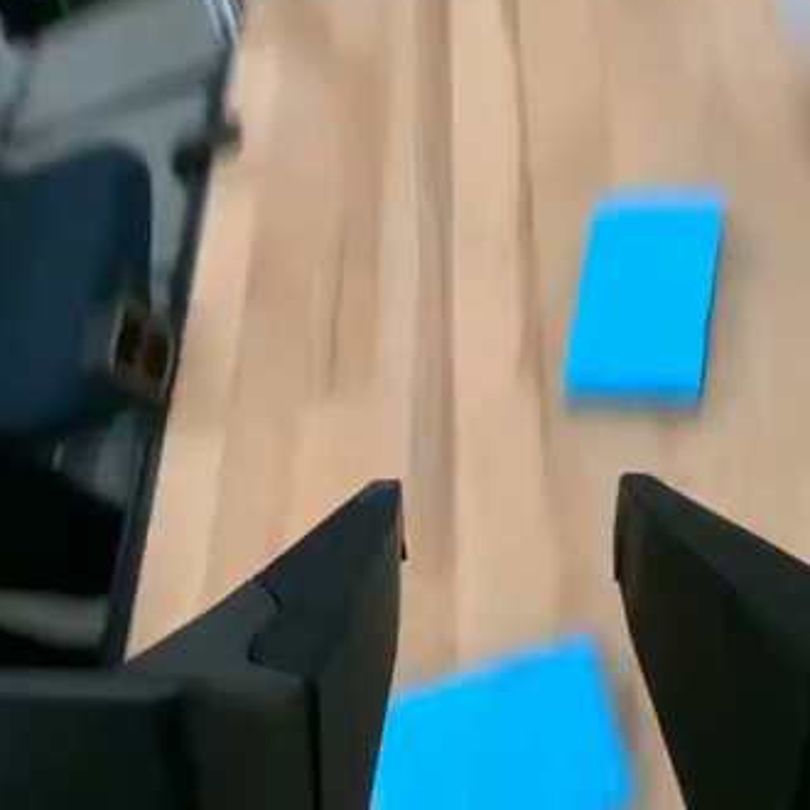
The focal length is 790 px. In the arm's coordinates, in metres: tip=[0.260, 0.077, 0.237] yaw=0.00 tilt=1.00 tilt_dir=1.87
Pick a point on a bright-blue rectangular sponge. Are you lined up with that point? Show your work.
Bright-blue rectangular sponge: pixel (654, 246)
Spot straight below the gripper: (723, 744)
Offset right in the image ≈ 0.012 m (measured in the arm's xy plane; from this camera angle, the point appears left of the landing spot)
Offset up in the image ≈ 0.223 m
Image right, in the arm's axes = (cos(yaw), sin(yaw)) = (cos(0.00), sin(0.00)) = (1.000, 0.000)
Image up, in the arm's axes = (-sin(yaw), cos(yaw)) = (0.000, 1.000)
Move = offset right × image right + offset up × image up = 0.012 × (1.000, 0.000) + 0.223 × (0.000, 1.000) = (0.012, 0.223) m
Goal = tip + move = (0.260, 0.077) + (0.012, 0.223) = (0.272, 0.300) m
Distance to move = √(0.012² + 0.223²) = 0.223 m
Lined up (within 0.02 m)? 0.223 ≥ 0.02, so no
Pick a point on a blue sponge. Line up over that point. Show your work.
Blue sponge: pixel (501, 737)
Spot straight below the gripper: (723, 744)
Offset right in the image ≈ -0.080 m
Offset up in the image ≈ 0.005 m
Image right, in the arm's axes = (cos(yaw), sin(yaw)) = (cos(0.00), sin(0.00)) = (1.000, 0.000)
Image up, in the arm's axes = (-sin(yaw), cos(yaw)) = (0.000, 1.000)
Move = offset right × image right + offset up × image up = -0.080 × (1.000, 0.000) + 0.005 × (0.000, 1.000) = (-0.080, 0.005) m
Goal = tip + move = (0.260, 0.077) + (-0.080, 0.005) = (0.180, 0.082) m
Distance to move = √((-0.080)² + 0.005²) = 0.080 m
Lined up already (within 0.02 m)? 0.080 ≥ 0.02, so no
